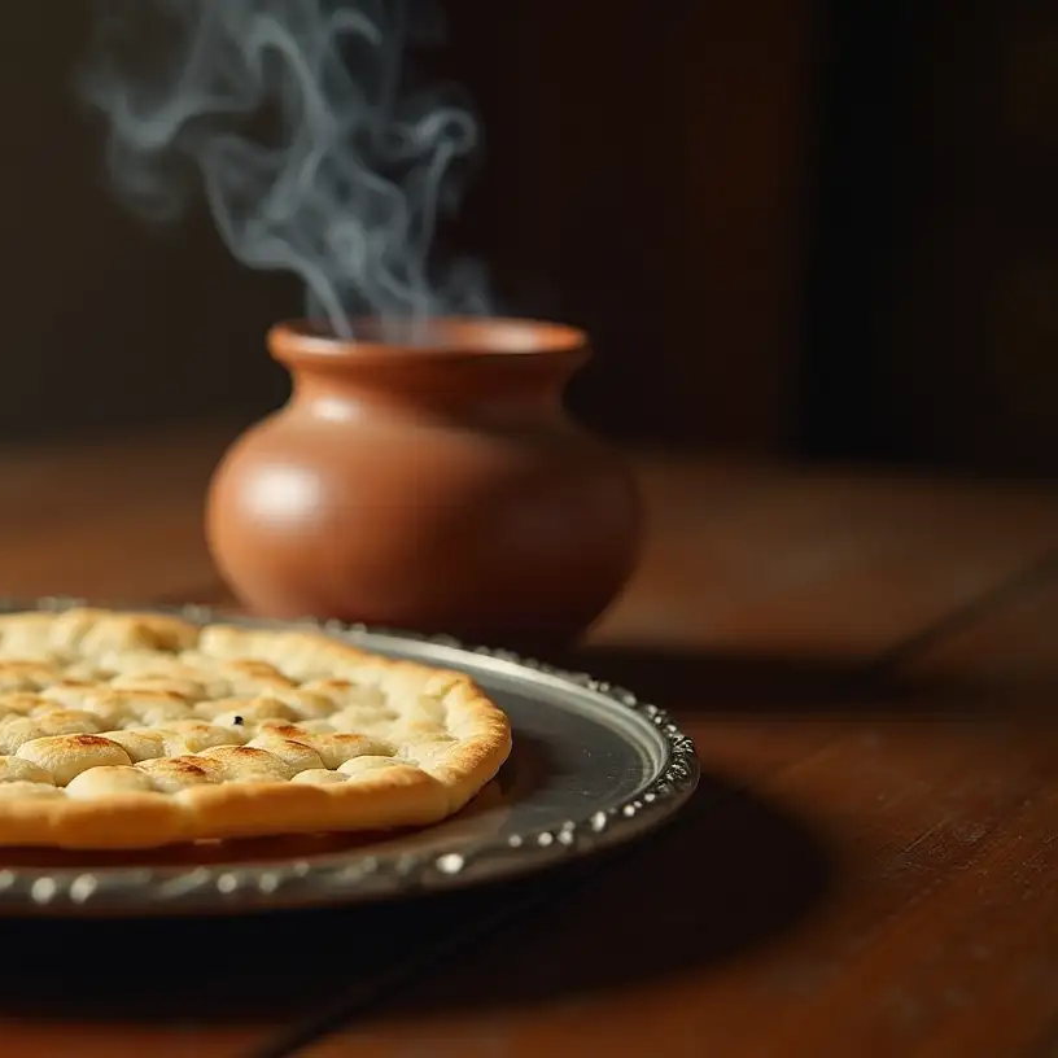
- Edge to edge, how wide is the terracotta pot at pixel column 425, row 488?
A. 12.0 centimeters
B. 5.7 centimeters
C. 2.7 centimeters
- A.
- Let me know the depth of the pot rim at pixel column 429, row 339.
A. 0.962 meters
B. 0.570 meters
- A.
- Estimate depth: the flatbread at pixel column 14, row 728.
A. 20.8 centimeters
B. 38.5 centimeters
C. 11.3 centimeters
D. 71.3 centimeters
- D.
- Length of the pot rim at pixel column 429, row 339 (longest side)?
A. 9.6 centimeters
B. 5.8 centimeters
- A.
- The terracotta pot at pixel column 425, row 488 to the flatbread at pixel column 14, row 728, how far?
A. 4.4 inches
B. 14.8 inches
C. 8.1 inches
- C.
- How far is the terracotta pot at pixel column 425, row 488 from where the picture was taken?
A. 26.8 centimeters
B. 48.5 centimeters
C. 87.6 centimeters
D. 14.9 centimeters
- C.
